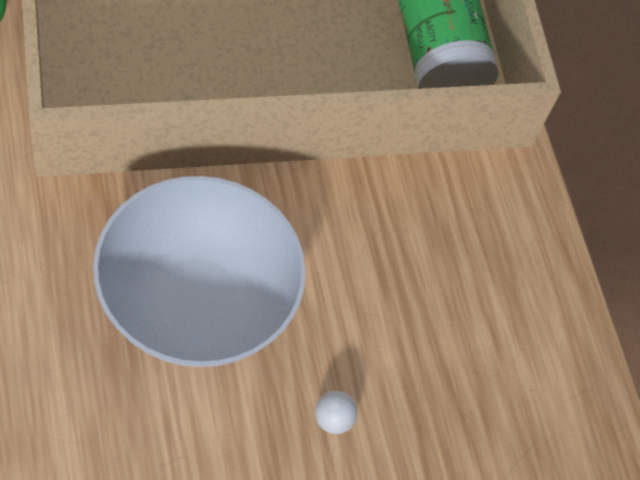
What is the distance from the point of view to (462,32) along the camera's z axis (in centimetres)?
93.8

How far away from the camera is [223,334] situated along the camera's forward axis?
863 millimetres

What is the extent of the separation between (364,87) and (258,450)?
12.13 inches

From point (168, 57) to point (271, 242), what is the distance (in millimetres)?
189

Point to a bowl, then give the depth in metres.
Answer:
[199,271], 0.884 metres

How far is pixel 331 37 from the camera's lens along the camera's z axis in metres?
0.998

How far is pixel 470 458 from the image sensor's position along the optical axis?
851mm

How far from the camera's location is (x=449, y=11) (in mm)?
947

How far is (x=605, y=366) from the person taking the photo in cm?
89.7

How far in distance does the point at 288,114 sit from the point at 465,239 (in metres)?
0.165

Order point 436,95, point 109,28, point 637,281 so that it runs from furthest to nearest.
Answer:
point 637,281
point 109,28
point 436,95

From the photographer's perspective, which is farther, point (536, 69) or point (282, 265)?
point (536, 69)

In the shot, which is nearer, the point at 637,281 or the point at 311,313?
the point at 311,313

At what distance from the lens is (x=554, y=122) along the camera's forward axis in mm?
1871

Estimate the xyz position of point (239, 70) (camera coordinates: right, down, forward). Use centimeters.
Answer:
(-6.3, -13.2, 97.0)

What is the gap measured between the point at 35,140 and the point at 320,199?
0.212 metres

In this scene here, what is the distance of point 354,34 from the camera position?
39.45 inches

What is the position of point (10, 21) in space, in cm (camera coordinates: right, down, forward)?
(-23.9, -16.9, 96.6)
